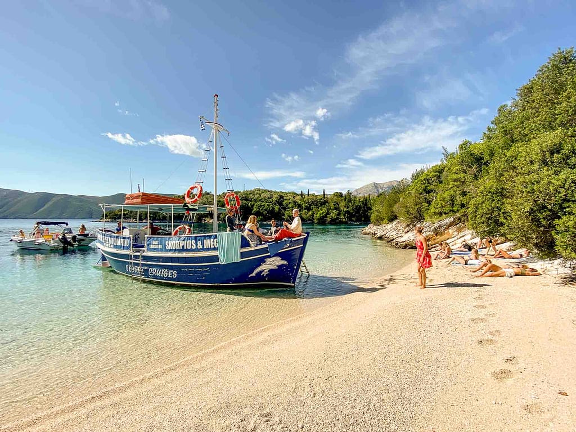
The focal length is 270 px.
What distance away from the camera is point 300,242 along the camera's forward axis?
480 inches

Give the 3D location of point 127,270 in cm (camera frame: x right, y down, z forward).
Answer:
(-955, 327, 1631)

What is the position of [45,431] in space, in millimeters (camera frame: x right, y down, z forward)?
(-3625, 3229, 4090)

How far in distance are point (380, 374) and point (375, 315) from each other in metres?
3.38

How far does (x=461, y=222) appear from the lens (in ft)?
106

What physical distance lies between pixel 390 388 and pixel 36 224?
44.9 meters

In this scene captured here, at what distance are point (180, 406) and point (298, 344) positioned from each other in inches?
115

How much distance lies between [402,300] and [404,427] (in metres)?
6.24

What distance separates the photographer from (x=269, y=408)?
4004 mm

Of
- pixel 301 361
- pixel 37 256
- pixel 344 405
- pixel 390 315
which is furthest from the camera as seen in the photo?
pixel 37 256

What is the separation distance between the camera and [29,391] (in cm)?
547

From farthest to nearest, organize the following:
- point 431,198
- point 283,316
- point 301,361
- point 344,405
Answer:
point 431,198
point 283,316
point 301,361
point 344,405

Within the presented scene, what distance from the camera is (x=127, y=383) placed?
5.36 m

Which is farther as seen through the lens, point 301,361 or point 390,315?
point 390,315

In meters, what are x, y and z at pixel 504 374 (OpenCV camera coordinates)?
(3.48, 2.54, 4.39)

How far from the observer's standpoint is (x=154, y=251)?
14.5 metres

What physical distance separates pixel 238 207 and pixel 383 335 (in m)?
10.3

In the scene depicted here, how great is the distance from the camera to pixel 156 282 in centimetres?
1488

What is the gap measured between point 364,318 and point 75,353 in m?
7.69

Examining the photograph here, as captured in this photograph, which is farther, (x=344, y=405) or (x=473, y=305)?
(x=473, y=305)

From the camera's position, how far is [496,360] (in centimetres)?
484

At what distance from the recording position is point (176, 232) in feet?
51.0
